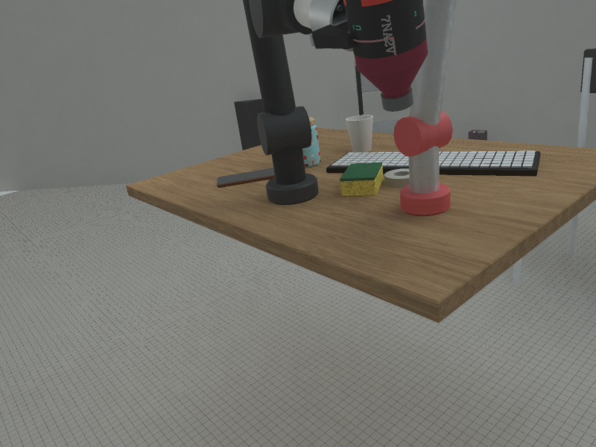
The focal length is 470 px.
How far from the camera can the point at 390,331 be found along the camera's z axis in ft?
5.62

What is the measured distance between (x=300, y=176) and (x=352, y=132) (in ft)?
1.14

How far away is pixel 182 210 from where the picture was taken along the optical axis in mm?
1000

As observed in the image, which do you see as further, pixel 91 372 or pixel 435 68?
pixel 91 372

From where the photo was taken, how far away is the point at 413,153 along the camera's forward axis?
2.435 feet

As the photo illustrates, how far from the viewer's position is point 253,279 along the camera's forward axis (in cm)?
223.8

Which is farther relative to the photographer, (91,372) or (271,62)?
(91,372)

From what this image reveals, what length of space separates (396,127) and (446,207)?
6.14 inches

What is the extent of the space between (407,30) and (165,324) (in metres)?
1.80

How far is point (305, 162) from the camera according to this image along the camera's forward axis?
1139 millimetres

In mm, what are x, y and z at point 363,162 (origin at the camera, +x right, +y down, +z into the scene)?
(150, -140, 1069)

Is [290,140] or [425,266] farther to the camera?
[290,140]

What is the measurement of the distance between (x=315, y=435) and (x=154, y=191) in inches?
31.57

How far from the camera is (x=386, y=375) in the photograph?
4.930ft

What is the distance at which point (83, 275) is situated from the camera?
253.8 cm

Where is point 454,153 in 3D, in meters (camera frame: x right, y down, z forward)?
(0.347, -0.156, 1.038)
